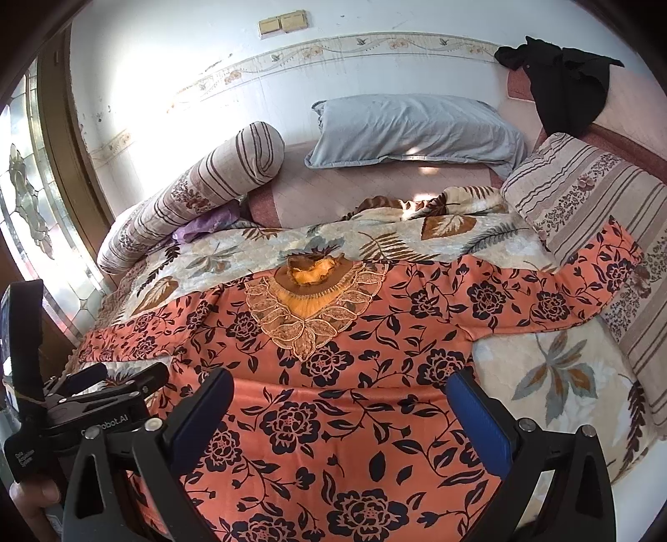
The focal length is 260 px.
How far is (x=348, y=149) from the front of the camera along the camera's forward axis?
53.4 centimetres

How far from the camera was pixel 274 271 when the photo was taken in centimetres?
50.9

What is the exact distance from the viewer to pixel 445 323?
0.35m

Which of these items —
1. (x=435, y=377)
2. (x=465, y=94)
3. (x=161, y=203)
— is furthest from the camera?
(x=465, y=94)

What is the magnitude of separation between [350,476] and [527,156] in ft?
2.80

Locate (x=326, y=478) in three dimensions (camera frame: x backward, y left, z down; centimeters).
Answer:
(-22.1, 1.3, 19.7)

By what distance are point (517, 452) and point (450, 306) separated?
343 mm

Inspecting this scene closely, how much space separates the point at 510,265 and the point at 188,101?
1.18 meters

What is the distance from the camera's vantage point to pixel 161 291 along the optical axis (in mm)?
549

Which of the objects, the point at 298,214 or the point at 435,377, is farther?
the point at 298,214

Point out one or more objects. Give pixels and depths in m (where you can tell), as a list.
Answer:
- black garment [571, 84]
- leaf-patterned quilt [555, 375]
- orange blouse [334, 375]: 0.330 m
- striped cushion [592, 209]

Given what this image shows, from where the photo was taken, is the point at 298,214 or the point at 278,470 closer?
the point at 278,470

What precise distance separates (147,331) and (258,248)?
1.127 ft

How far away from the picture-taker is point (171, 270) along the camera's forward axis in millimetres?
619

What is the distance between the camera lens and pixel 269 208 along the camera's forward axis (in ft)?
2.24

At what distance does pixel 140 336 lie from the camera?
0.44m

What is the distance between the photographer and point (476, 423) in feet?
0.26

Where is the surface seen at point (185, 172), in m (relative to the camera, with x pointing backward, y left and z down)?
(-0.526, 0.397, -0.315)
